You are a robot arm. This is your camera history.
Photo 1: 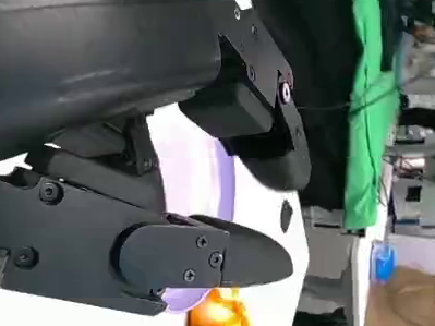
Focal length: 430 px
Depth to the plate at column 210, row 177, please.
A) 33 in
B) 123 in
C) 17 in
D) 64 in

C

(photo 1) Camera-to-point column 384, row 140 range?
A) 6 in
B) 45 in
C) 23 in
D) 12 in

B

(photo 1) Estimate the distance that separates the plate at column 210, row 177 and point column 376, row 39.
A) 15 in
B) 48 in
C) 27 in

C

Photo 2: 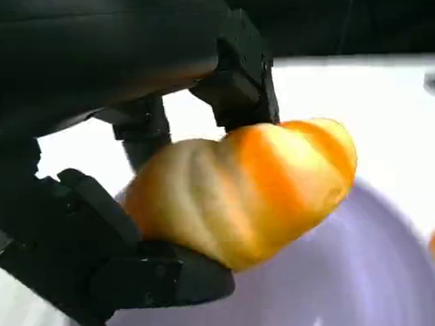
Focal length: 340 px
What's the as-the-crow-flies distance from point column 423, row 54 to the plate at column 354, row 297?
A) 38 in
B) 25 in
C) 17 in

B

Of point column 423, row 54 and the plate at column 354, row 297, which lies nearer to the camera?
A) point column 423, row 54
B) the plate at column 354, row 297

B

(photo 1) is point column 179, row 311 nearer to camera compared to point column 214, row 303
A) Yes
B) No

A

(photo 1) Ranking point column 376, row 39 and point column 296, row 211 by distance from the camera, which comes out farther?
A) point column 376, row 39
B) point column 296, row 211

A

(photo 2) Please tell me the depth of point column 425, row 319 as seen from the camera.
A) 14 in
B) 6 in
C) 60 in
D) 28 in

B

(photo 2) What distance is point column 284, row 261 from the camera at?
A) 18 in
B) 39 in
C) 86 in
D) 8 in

D

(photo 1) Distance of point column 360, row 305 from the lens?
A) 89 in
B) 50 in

B

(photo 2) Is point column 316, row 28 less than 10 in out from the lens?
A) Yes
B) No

B

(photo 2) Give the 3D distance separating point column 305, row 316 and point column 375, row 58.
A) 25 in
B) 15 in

A

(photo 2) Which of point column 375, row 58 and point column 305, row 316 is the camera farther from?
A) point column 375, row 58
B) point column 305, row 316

A

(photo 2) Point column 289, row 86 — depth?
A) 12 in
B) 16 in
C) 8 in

B

